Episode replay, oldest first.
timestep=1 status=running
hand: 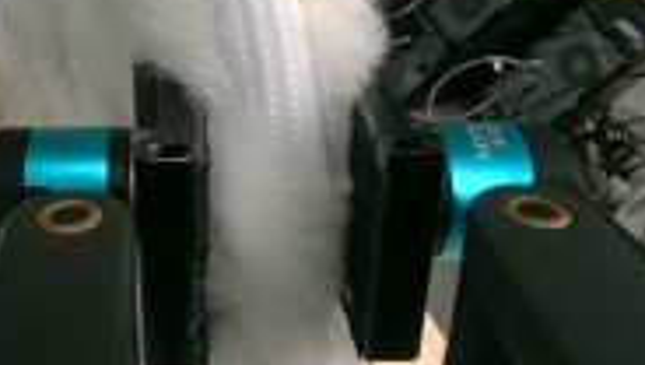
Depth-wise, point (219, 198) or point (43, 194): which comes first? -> point (43, 194)
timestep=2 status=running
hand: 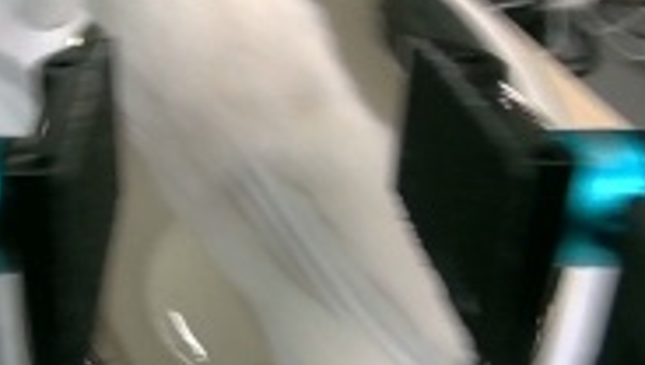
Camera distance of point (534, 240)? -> approx. 0.090 metres
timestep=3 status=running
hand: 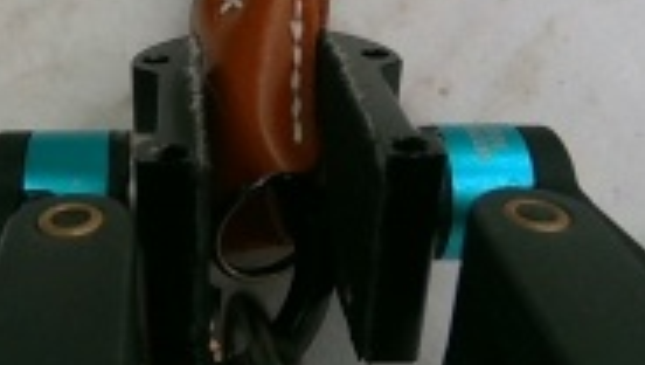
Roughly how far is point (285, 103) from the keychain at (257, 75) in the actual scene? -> approx. 0.005 metres
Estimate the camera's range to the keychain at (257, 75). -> approx. 0.091 metres
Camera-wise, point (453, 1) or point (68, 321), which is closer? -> point (68, 321)
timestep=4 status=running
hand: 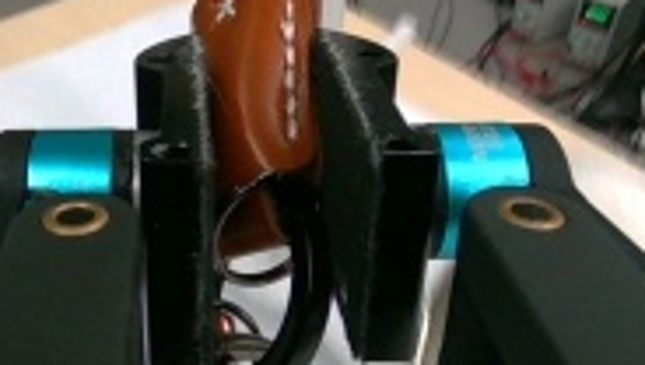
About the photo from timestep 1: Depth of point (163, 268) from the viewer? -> approx. 0.089 metres
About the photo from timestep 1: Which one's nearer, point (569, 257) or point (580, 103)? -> point (569, 257)
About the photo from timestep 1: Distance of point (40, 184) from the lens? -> approx. 0.083 metres
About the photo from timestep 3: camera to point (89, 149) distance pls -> approx. 0.085 metres
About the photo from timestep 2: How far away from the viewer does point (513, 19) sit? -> approx. 1.397 metres
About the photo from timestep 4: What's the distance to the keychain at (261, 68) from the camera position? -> approx. 0.099 metres
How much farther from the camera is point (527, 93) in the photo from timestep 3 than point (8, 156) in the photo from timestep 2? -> 0.037 metres
